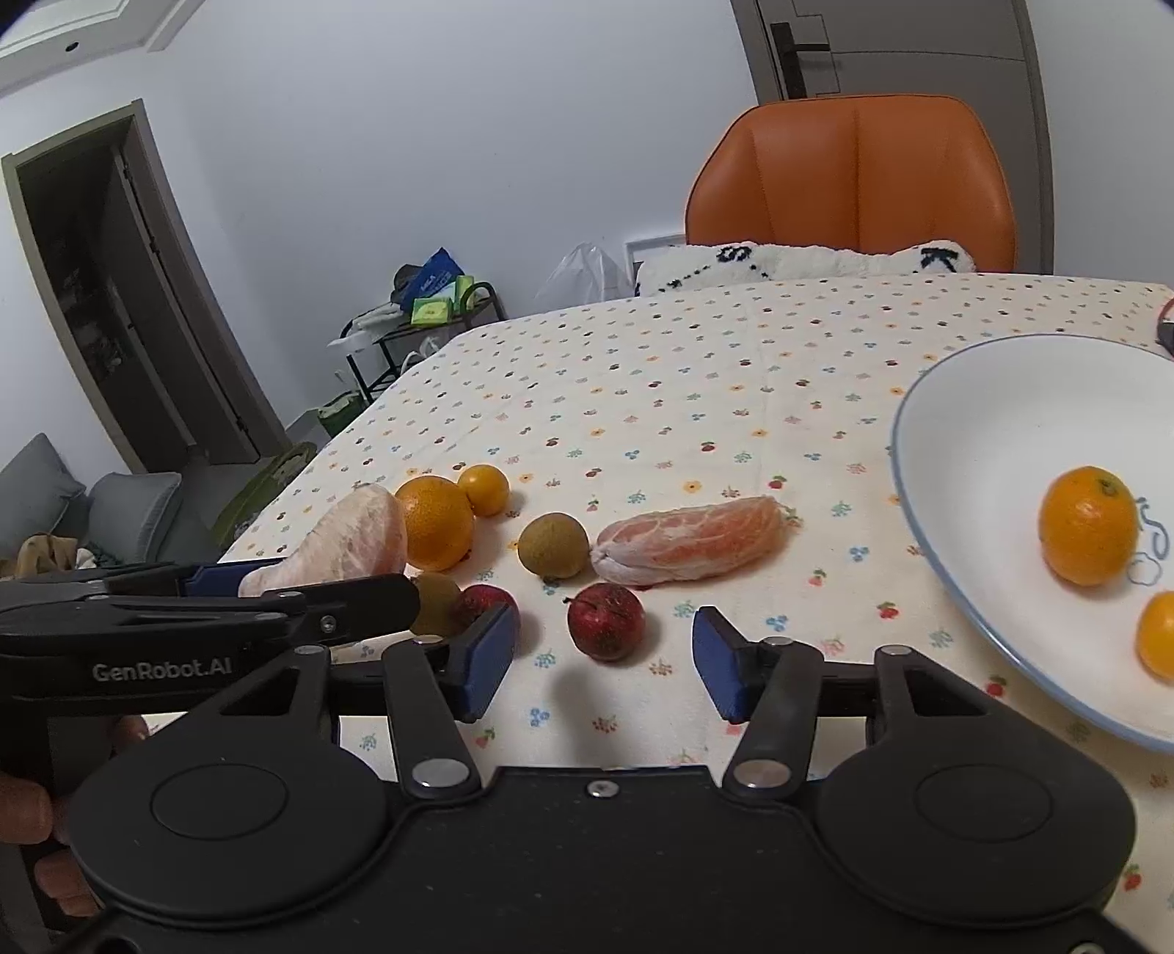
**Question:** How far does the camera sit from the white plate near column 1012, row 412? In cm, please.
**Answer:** Around 18.5 cm.

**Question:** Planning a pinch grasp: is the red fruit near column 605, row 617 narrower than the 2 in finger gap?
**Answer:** Yes.

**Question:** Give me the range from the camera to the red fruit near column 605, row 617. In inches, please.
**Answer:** 6.7 in, roughly.

